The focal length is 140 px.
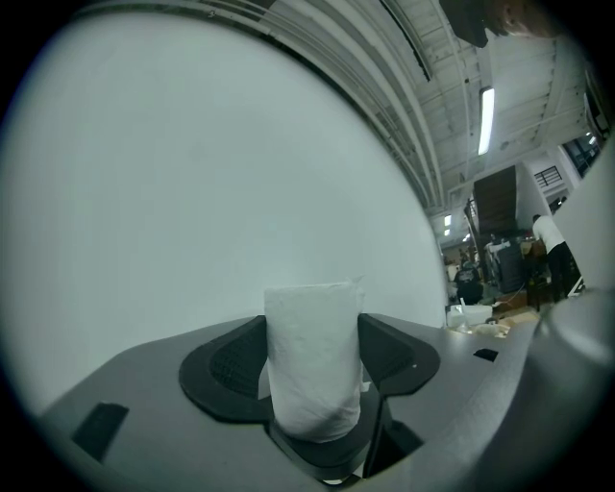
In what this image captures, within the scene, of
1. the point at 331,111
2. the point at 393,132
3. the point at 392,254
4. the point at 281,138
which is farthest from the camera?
the point at 393,132

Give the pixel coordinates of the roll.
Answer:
[311,370]

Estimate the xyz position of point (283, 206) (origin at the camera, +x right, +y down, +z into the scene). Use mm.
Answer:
(-31, -48, 170)

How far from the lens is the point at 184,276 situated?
0.274ft

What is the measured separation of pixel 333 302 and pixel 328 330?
1.8 cm

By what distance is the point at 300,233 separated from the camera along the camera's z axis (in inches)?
6.88

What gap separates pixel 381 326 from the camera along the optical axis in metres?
0.066

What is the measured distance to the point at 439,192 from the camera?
2360 mm

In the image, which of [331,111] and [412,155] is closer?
[331,111]

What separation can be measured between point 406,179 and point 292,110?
7.680ft

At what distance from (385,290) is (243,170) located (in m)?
0.337

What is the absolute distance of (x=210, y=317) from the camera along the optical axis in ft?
0.287

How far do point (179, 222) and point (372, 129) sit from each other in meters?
1.866

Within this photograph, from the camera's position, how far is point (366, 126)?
112.2 cm

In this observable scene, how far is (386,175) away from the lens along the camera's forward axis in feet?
2.545

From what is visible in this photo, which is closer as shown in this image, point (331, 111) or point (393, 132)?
point (331, 111)

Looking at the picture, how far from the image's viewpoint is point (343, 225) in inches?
9.86

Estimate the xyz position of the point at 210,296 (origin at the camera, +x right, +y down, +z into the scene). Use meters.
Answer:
(-0.073, 0.038, 0.092)
